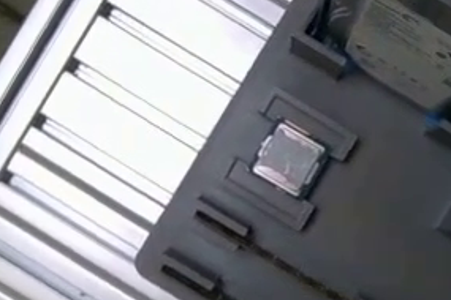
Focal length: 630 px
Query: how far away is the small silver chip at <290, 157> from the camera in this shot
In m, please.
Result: 0.357 m
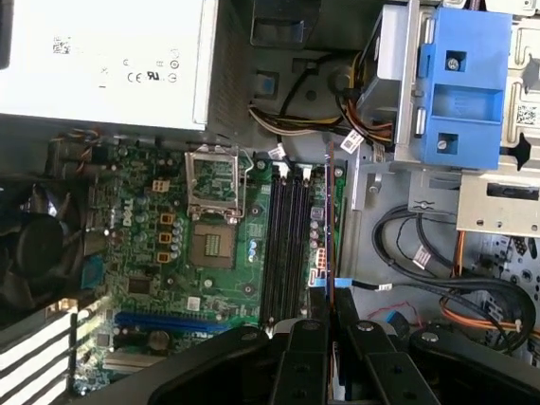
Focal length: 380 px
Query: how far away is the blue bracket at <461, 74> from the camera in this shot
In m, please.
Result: 0.194 m
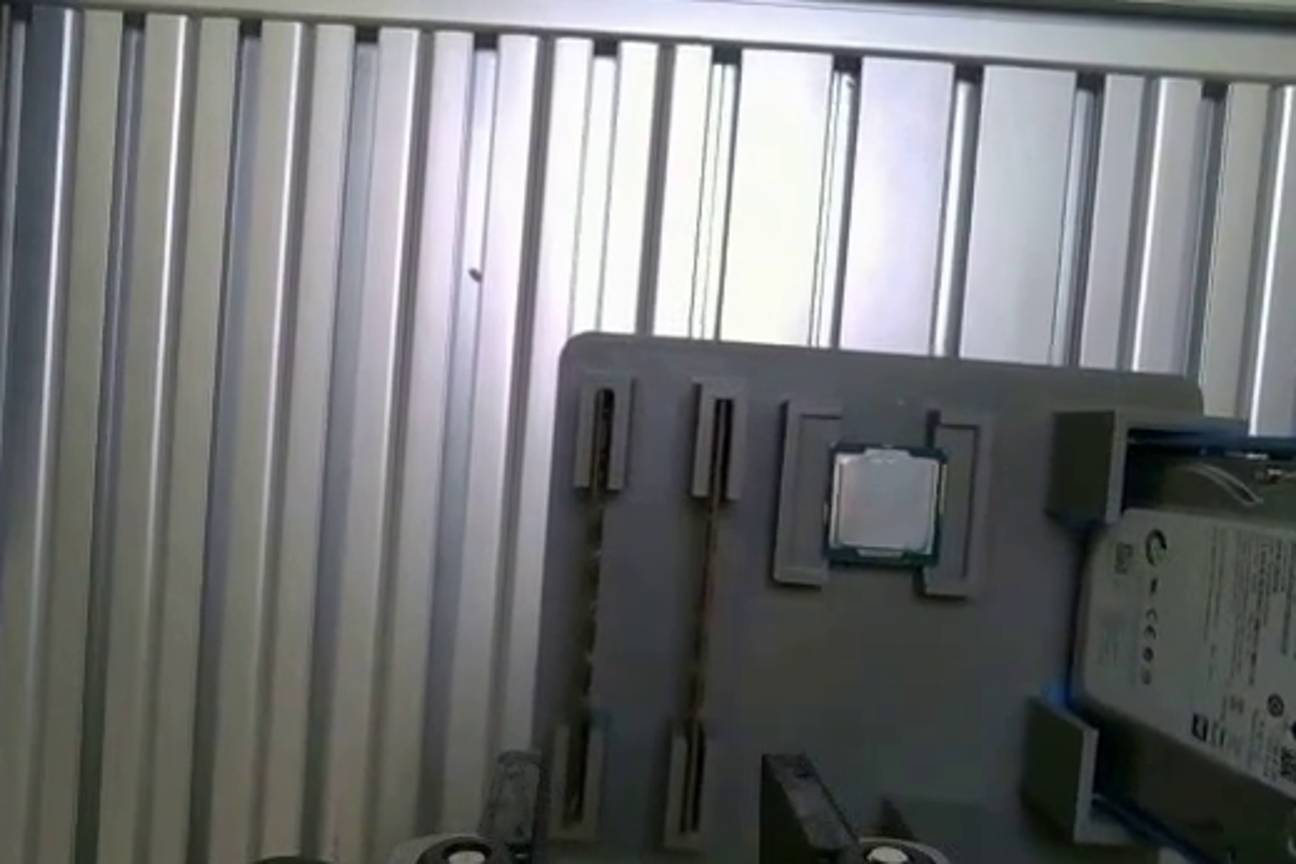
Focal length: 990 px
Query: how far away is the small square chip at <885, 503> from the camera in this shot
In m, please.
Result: 0.305 m
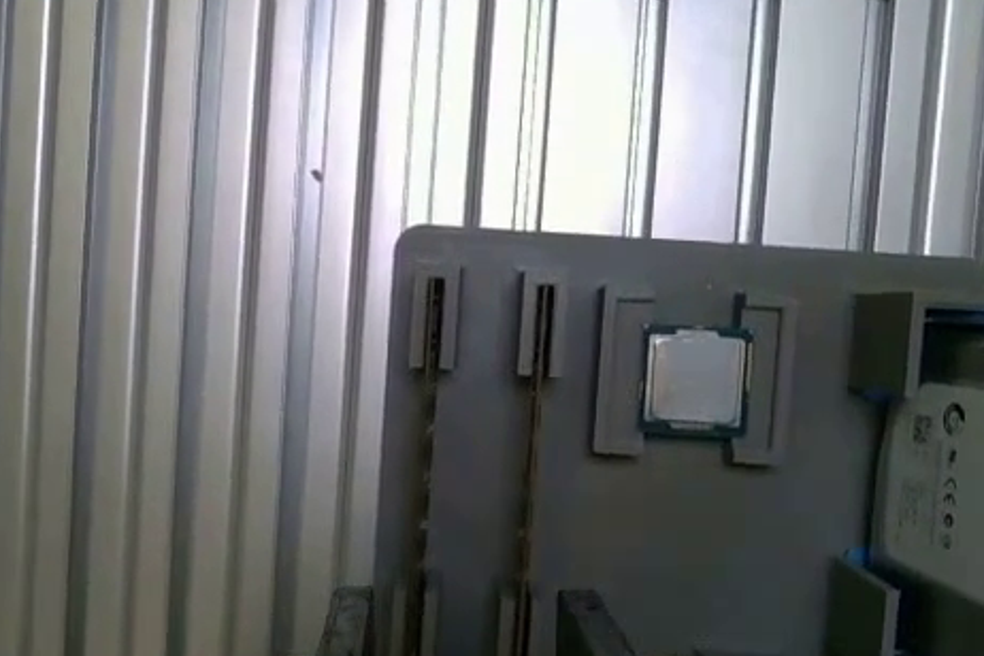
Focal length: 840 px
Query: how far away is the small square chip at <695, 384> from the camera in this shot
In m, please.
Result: 0.281 m
